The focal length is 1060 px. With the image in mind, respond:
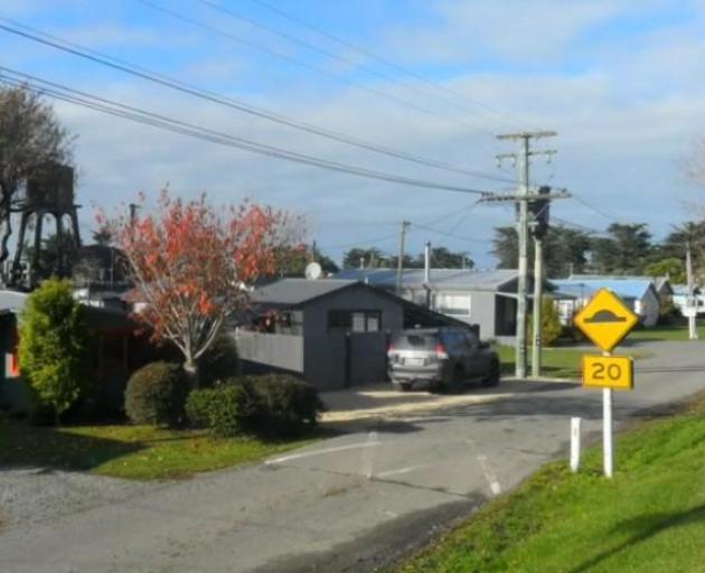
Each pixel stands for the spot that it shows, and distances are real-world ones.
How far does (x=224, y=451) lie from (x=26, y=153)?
1880 centimetres

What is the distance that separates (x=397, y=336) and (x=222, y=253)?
10558 mm

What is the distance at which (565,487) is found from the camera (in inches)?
510

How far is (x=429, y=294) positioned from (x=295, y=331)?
1094 inches

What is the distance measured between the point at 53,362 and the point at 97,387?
1076 millimetres

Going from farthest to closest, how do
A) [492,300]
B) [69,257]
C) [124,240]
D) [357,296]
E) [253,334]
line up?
1. [492,300]
2. [69,257]
3. [357,296]
4. [253,334]
5. [124,240]

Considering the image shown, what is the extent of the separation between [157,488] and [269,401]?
437 cm

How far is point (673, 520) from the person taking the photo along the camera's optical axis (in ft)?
31.0

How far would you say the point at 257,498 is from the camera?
1211 cm

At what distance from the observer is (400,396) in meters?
25.8

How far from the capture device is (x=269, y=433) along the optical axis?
55.5ft

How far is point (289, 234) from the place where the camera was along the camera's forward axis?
18.6 metres

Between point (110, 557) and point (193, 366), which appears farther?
point (193, 366)

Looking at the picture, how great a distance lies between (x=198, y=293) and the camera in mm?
17750

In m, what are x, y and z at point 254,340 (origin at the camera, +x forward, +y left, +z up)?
(26.52, 2.45, -1.36)

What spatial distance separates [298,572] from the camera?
8.93 m

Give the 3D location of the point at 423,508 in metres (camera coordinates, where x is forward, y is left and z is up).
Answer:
(11.88, -0.80, -2.49)

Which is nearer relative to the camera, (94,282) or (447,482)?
(447,482)

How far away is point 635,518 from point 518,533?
1.20 meters

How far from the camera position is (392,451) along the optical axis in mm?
15789

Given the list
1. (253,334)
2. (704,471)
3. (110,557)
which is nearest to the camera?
(110,557)

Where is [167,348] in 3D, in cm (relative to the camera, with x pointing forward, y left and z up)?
(2181, 382, -128)

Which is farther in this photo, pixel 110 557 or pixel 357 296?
pixel 357 296
